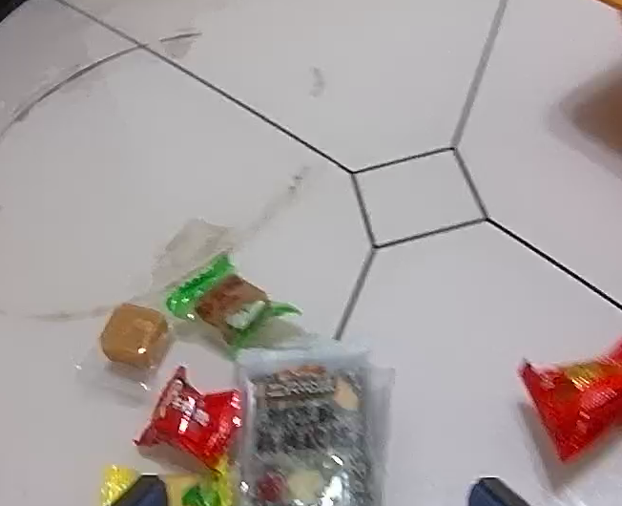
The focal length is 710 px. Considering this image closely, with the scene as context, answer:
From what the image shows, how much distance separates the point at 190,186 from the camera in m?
0.32

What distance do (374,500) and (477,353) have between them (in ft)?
0.22

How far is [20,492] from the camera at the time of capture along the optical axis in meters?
0.24

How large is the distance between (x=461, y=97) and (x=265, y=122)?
0.09 m

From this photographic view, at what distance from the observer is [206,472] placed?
220 mm

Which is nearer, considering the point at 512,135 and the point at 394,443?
the point at 394,443

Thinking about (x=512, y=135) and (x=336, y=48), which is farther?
(x=336, y=48)

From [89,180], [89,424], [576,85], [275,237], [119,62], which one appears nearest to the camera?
[89,424]

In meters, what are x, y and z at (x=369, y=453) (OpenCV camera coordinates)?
(0.017, 0.056, 0.196)

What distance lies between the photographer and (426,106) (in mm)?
324

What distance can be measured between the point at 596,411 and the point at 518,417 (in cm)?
3.1

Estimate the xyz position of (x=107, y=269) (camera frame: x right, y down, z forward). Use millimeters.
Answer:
(-88, 6, 301)

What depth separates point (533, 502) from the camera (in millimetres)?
194

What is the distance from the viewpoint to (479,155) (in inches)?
11.58

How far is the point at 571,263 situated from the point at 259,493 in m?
0.14

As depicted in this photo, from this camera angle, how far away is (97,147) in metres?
0.37

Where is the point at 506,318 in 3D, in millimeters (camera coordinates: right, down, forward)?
(67, 22, 239)

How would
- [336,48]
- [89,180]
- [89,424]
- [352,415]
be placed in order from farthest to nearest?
1. [336,48]
2. [89,180]
3. [89,424]
4. [352,415]

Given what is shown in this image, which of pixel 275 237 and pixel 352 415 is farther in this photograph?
pixel 275 237

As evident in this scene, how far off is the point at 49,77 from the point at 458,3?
26.1 cm

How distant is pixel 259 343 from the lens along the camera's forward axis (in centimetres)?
25.6

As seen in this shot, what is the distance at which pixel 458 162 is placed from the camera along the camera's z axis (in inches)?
11.57

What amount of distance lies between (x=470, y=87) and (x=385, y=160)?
2.44 inches
